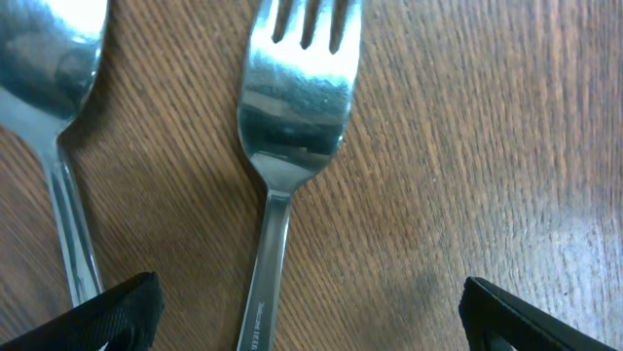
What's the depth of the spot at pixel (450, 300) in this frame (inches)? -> About 4.5 inches.
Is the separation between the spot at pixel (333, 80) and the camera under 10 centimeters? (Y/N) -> Y
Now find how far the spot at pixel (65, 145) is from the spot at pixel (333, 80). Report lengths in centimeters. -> Somewhere around 8.5 centimeters.
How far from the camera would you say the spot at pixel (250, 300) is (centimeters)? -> Roughly 11.0 centimeters.
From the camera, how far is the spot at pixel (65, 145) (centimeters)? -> About 9.7 centimeters from the camera.
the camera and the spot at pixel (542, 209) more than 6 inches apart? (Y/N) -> N
